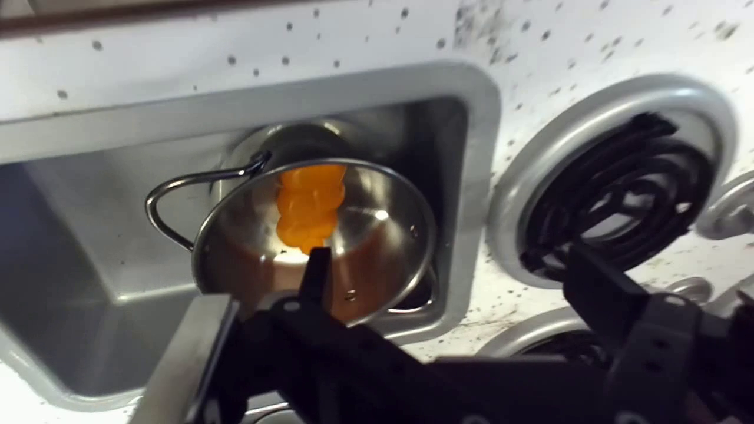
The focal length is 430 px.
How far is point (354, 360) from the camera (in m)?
0.086
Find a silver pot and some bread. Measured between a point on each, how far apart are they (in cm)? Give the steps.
Silver pot: pixel (401, 259), depth ≈ 25.7 cm
Bread: pixel (311, 206), depth ≈ 23.3 cm
Offset in the image plane ≈ 5.9 cm
Depth offset = 25.7 − 23.3 = 2.4 cm
Distance = √(offset in the image plane² + depth offset²) = √(5.9² + 2.4²) = 6.4 cm
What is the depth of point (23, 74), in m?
0.144
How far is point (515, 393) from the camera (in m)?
0.085
